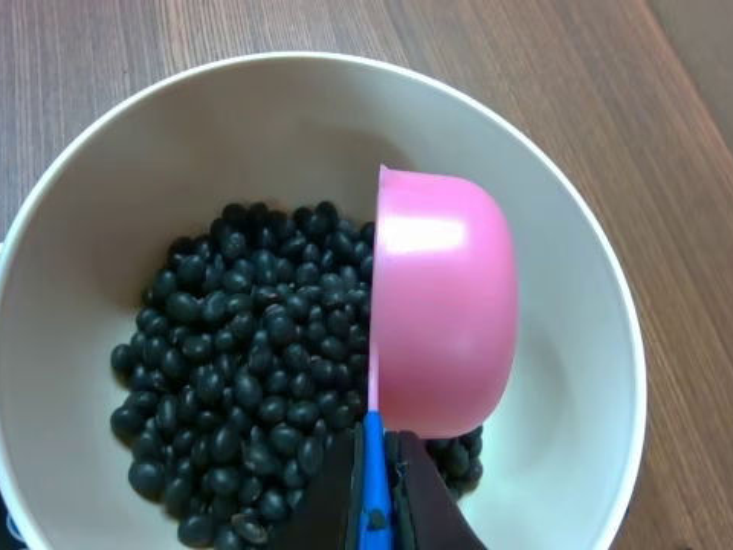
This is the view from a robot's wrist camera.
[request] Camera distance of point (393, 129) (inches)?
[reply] ~7.0 in
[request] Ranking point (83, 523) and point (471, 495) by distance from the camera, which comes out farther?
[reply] point (471, 495)
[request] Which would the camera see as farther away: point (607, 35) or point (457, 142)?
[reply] point (607, 35)
